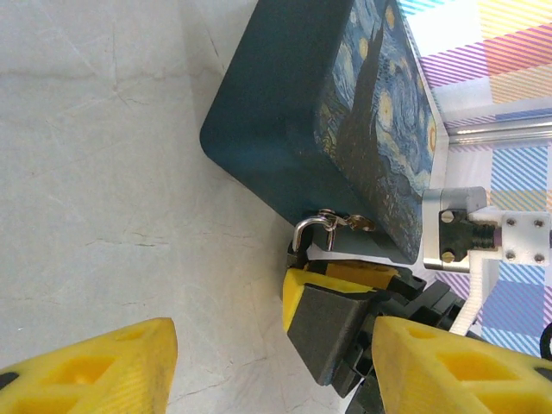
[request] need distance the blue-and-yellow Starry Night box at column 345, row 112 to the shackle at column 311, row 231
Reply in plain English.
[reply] That's roughly 0.100 m.
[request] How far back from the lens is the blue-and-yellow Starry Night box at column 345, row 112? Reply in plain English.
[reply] 0.154 m or so.
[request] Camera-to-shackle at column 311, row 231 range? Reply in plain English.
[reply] About 0.234 m from the camera.
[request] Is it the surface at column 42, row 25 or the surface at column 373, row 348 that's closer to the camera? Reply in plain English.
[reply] Closer: the surface at column 373, row 348
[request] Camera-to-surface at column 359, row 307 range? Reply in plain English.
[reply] Estimated at 0.170 m.
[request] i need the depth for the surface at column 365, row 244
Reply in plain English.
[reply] Looks like 0.227 m.
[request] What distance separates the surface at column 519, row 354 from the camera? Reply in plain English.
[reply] I'd estimate 0.068 m.
